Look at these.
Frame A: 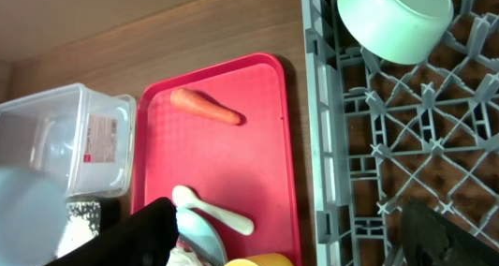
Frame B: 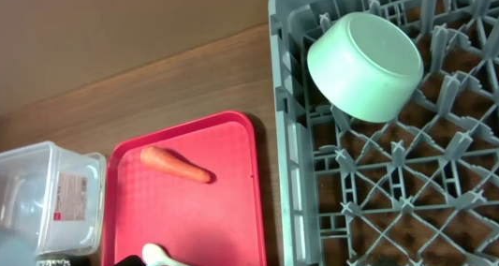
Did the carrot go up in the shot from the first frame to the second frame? no
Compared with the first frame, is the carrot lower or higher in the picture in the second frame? lower
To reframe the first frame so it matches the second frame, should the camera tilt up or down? up
